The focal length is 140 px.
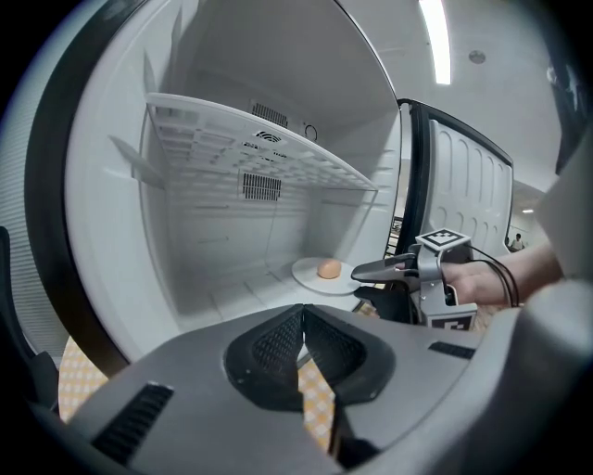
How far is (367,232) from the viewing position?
1.000 ft

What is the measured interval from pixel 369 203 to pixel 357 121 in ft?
0.690

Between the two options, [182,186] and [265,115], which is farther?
[265,115]

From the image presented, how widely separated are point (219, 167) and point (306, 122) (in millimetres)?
249

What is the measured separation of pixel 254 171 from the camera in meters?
0.241

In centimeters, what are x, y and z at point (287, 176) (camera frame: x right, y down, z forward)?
(-2.1, -12.1, 26.6)

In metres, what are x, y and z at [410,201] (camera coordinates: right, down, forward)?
(0.228, -0.073, 0.237)

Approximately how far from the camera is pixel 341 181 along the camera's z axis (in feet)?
0.815

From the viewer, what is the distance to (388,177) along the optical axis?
25.7 cm

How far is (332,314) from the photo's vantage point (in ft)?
0.290

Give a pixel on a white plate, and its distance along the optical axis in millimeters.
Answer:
(313, 277), 282 millimeters

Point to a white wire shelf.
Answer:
[263,153]

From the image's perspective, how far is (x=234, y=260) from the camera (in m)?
0.270

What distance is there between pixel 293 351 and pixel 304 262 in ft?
0.888

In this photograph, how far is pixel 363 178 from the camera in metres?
0.203

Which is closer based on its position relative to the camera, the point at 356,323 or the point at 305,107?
the point at 356,323

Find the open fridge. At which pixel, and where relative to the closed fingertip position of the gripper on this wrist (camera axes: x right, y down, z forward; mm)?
(214, 242), offset (-162, -44, 126)

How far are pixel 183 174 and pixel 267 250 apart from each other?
0.221 meters

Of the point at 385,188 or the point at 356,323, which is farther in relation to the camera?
the point at 385,188

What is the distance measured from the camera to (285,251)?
1.173ft
